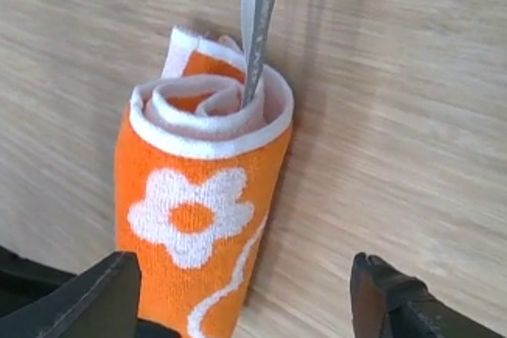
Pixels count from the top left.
Operator: Report the distance the grey tag near (260, 17) lies ahead of the fingertips along the gripper's heading.
Robot: Around 99 mm.
Operator: How far ahead of the fingertips, along the gripper's axis, is the towel near (198, 212)?
Robot: Around 63 mm.
Operator: is it lined up with the towel near (198, 212) within 29 mm or not
Robot: No.
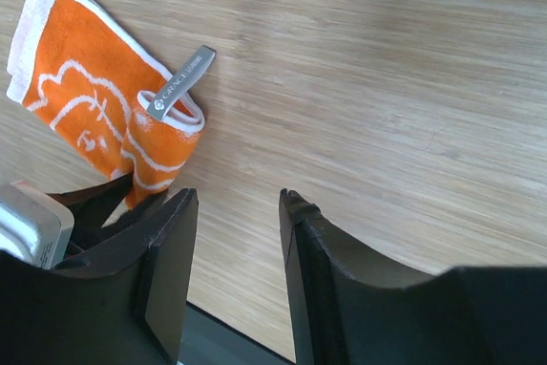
Operator: Report the distance the towel near (90, 103) lies ahead of the fingertips along the gripper's heading.
Robot: Around 158 mm.
